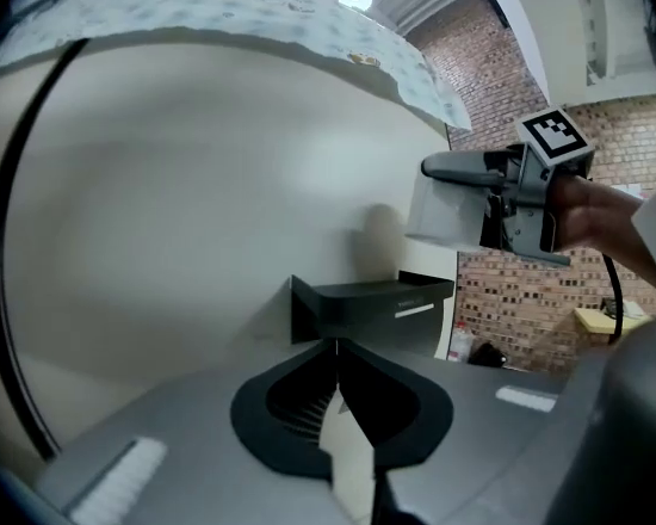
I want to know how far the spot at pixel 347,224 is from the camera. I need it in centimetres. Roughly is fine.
25 centimetres
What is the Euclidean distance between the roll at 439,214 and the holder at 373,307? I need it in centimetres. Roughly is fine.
13 centimetres
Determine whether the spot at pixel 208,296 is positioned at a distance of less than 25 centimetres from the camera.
yes
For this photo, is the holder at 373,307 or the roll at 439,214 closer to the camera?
the holder
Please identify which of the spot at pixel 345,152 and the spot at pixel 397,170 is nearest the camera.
the spot at pixel 345,152
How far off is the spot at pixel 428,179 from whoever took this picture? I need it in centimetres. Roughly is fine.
17 centimetres
